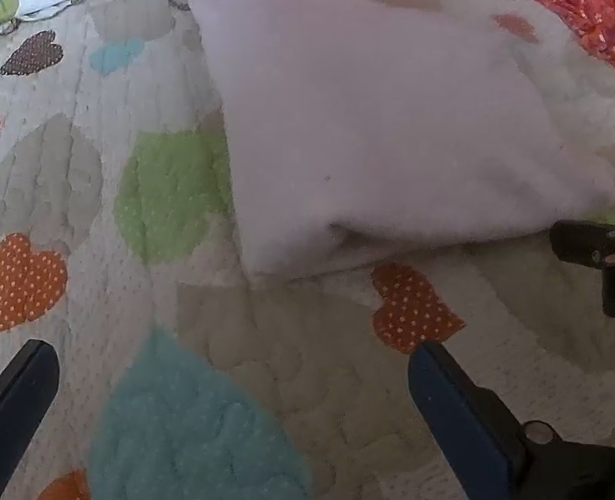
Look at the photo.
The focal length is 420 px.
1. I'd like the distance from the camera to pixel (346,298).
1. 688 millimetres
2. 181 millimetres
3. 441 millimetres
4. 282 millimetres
2. 181 millimetres
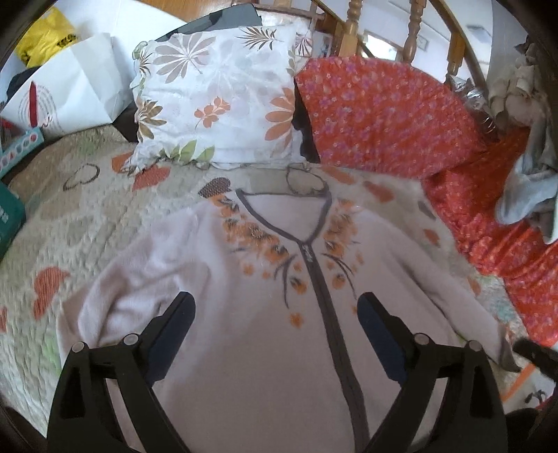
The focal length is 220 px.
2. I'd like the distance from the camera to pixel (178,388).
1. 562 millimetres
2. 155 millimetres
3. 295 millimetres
2. 155 millimetres
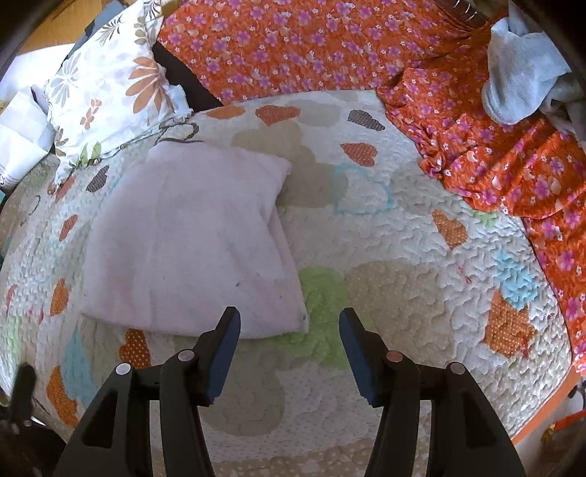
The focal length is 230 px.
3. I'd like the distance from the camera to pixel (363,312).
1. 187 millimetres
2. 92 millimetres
1. 187 millimetres
